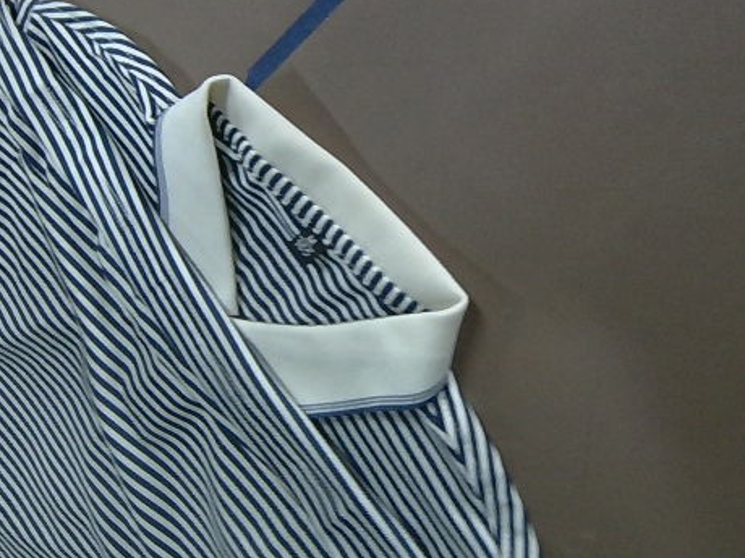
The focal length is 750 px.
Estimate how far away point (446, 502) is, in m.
0.306
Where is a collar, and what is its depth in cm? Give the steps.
Pixel: (391, 359)
Edge pixels: (167, 108), (427, 397)
Span in the image = sqrt((427 - 167)**2 + (397 - 108)**2) = 389 px
Real span ~ 16.8 cm
Distance = focal length * real span / span in the image = 750 * 16.8 / 389 = 32.4 cm
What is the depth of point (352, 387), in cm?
31.5
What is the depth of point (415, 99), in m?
0.329
